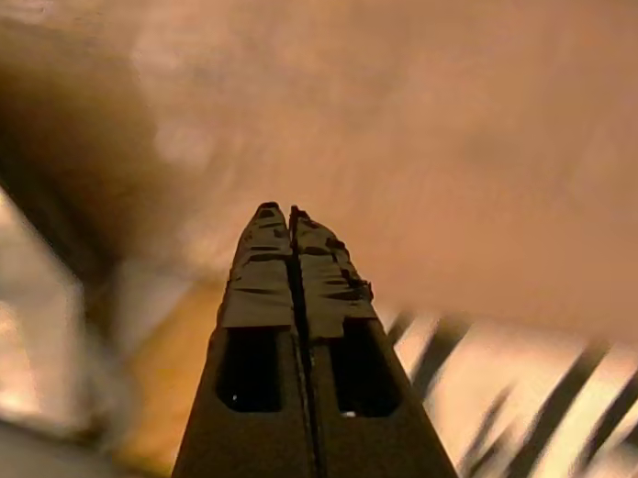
depth to the spot at 418,30: 0.64 m
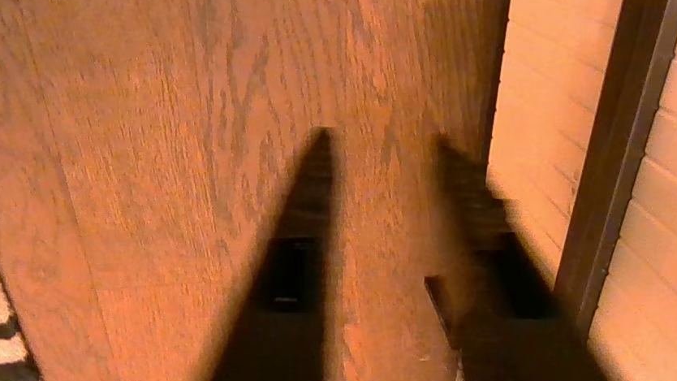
depth to the spot at 363,140: 0.50 m
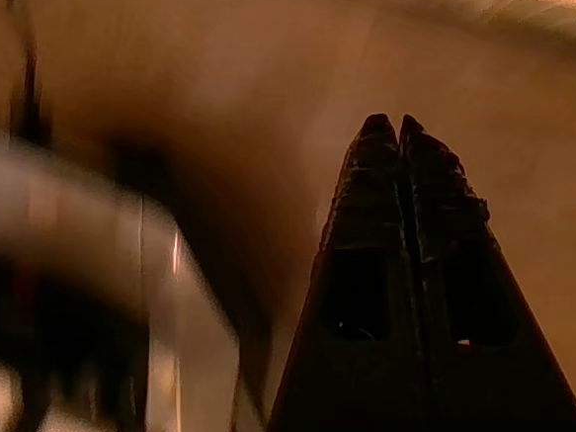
depth to the spot at 421,82: 0.75 m
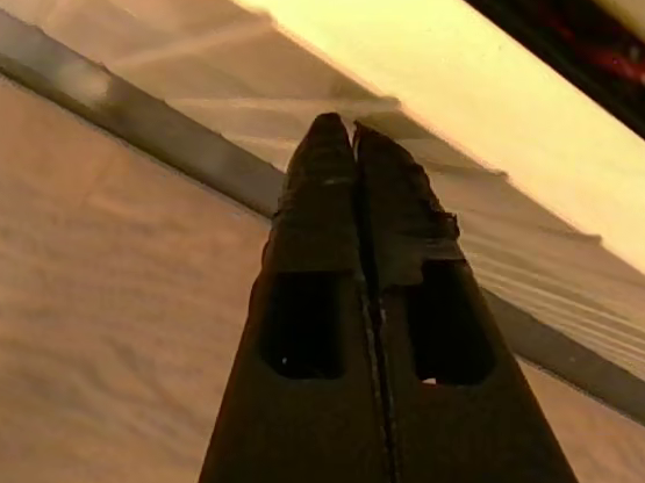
depth to the spot at 128,197: 0.51 m
